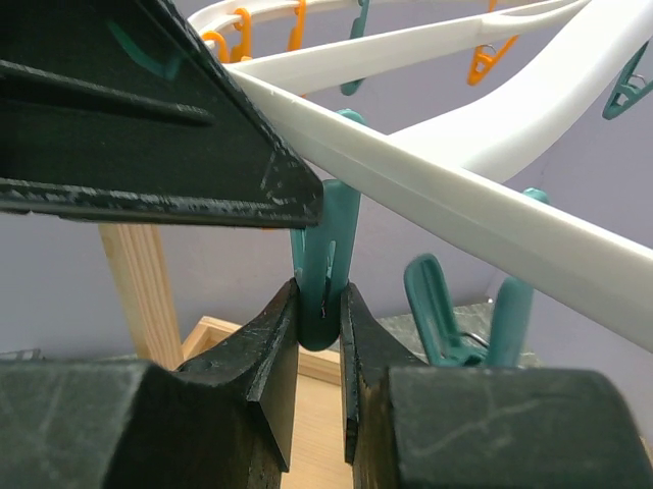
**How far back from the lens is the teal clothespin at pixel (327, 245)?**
approximately 4.7 in

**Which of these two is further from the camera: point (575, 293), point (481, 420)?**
point (575, 293)

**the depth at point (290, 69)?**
approximately 5.6 in

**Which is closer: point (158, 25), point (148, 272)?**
point (158, 25)

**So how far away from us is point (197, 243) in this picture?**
approximately 20.0 in

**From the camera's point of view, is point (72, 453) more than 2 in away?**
no

